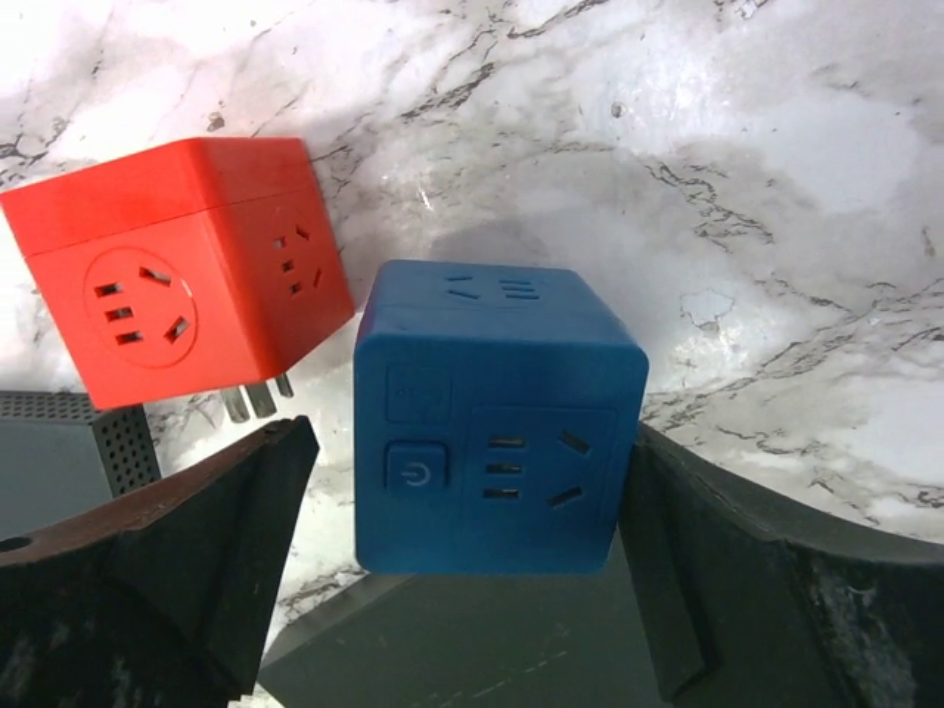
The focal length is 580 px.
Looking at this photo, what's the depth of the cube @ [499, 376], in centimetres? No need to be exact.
That's 11 cm.
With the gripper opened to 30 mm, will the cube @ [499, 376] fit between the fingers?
no
